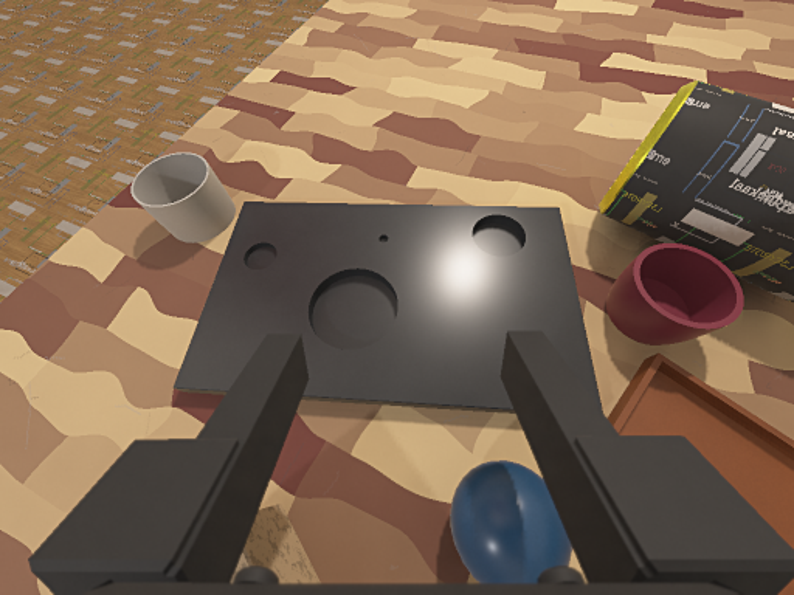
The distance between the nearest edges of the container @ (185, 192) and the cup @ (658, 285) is 242 mm.
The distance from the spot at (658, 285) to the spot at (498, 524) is 158 mm.
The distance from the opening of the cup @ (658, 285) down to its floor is 26 mm.
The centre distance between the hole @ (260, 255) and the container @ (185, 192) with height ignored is 69 mm.
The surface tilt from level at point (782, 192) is 49 degrees.
